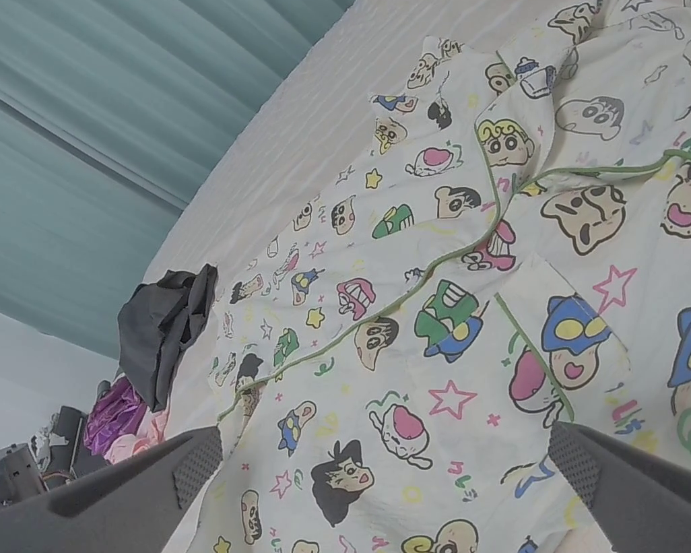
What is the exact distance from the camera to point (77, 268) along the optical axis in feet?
6.06

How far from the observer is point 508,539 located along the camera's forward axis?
0.11 meters

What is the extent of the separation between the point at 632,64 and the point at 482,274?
18.5 cm

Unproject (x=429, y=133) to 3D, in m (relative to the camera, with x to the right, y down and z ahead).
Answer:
(0.081, -0.141, 0.319)

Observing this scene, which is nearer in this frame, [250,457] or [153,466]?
[153,466]

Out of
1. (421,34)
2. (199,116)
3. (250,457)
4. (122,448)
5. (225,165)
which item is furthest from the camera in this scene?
(199,116)

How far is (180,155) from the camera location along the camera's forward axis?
60.99 inches

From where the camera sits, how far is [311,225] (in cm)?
41.8

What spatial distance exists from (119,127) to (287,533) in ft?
5.81

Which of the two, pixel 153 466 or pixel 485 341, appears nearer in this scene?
pixel 153 466

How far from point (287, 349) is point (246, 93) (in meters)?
1.45

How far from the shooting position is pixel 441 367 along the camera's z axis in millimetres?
205

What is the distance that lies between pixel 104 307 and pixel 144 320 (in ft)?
6.00

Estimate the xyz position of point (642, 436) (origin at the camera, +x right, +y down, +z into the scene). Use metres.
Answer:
(0.119, 0.068, 0.105)

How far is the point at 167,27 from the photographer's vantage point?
3.826 feet

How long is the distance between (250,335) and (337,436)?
201 millimetres

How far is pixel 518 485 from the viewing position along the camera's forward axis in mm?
123

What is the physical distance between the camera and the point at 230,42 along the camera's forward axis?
1265 millimetres

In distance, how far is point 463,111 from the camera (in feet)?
0.85

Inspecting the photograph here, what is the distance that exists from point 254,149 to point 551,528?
1005 millimetres

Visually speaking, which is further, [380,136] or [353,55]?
[353,55]

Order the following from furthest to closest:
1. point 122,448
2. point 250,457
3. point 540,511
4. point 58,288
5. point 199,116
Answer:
point 58,288
point 199,116
point 122,448
point 250,457
point 540,511

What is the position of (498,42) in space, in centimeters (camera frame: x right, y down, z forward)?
(16.0, -25.1, 30.3)
